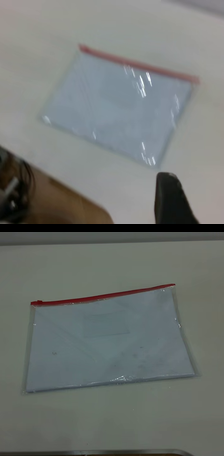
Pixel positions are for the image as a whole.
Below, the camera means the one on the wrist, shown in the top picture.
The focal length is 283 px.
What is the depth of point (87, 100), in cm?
68.8
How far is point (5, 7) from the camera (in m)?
0.86
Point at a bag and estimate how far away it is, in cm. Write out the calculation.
Location: (120, 107)
Opposite edges: (63, 76), (176, 123)
Size in pixels = sqrt((176 - 63)^2 + (123 - 76)^2) = 122 px
Actual size ≈ 30.3 cm
Distance from the camera = focal length * actual size / size in pixels = 283 * 30.3 / 122 = 70.3 cm
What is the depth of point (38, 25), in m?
0.81
